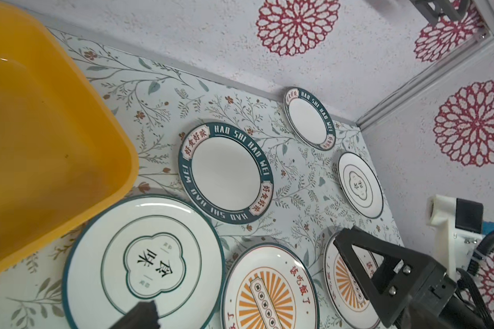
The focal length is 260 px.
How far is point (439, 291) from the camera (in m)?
0.220
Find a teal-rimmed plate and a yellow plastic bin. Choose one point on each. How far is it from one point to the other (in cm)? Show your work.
Teal-rimmed plate: at (146, 252), depth ~ 33.0 cm
Yellow plastic bin: at (32, 156), depth ~ 29.7 cm
Offset across the image ~ 16.0 cm
Depth offset = 33.0 - 29.7 = 3.3 cm
Total distance = sqrt(offset across the image**2 + depth offset**2) = sqrt(16.0**2 + 3.3**2) = 16.3 cm
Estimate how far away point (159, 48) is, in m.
0.500
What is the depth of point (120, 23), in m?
0.445
